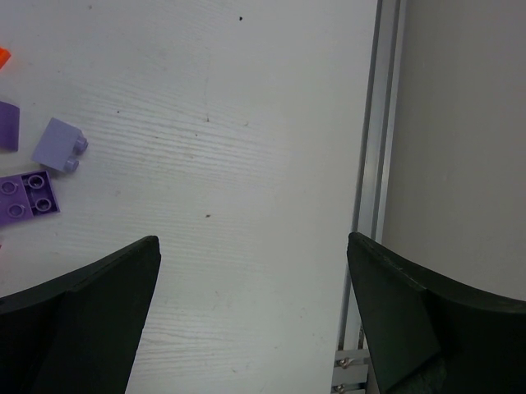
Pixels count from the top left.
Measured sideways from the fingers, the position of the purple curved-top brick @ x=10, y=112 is 17.0 cm to the left.
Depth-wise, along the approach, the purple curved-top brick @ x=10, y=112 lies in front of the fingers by 10.8 cm.
